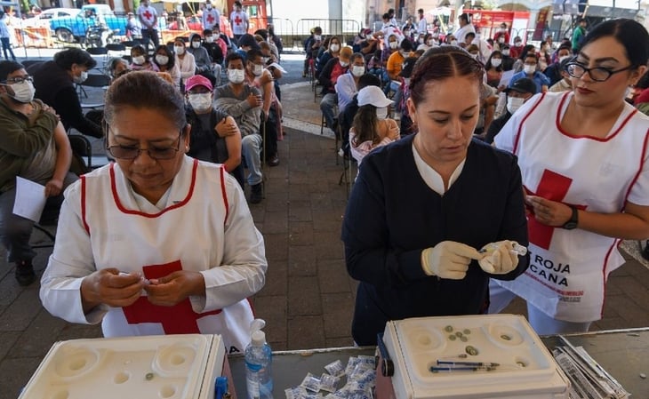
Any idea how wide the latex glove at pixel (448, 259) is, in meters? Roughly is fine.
0.08
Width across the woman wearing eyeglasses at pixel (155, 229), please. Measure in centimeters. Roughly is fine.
48
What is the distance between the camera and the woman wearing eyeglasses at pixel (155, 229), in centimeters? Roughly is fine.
122
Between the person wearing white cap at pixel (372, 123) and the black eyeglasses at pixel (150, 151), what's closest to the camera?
black eyeglasses
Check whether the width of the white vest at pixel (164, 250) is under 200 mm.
No
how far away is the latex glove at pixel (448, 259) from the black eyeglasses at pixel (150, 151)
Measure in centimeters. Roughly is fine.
71
